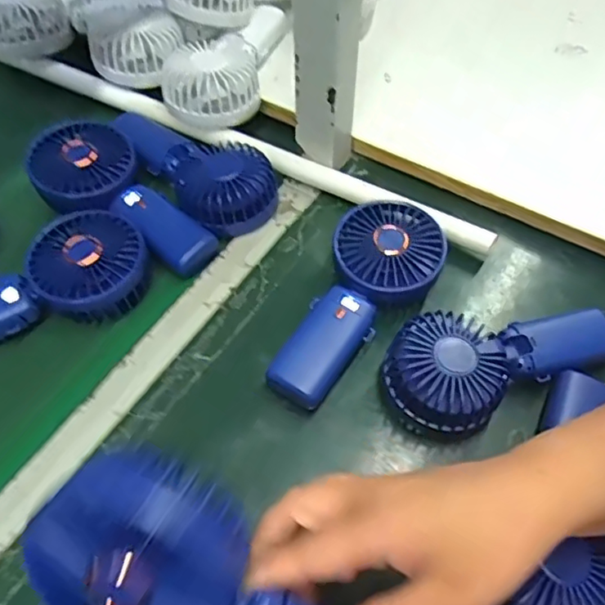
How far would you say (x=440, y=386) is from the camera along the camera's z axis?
383mm

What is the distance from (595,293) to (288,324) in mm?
265

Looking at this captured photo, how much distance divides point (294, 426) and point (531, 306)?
23.0 cm

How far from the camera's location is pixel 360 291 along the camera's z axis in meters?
0.443

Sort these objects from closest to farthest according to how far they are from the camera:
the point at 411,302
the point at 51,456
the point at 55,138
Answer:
the point at 51,456 → the point at 411,302 → the point at 55,138

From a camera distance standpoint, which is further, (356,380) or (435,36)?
(435,36)

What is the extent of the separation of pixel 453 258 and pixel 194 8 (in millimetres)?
336

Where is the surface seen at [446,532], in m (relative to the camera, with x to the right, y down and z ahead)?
(0.062, 0.099, 0.238)

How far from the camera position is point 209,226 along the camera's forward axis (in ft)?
1.660

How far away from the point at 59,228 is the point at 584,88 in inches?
21.28

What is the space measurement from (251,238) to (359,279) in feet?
0.401

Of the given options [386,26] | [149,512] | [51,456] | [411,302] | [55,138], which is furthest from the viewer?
[386,26]

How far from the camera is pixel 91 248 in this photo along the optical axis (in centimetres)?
46.1

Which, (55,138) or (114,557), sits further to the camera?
(55,138)

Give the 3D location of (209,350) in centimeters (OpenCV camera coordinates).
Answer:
(-6.9, 3.7, 44.3)

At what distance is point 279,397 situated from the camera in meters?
0.421

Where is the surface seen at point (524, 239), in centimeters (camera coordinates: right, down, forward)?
(20.5, -5.8, 52.5)

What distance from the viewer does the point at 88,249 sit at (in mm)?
461

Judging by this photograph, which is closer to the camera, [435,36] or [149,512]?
[149,512]

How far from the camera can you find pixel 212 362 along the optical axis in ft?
1.431

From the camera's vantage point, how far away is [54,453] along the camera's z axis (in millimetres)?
404

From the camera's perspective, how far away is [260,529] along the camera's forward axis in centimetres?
28.3

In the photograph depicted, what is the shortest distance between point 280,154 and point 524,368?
11.34 inches
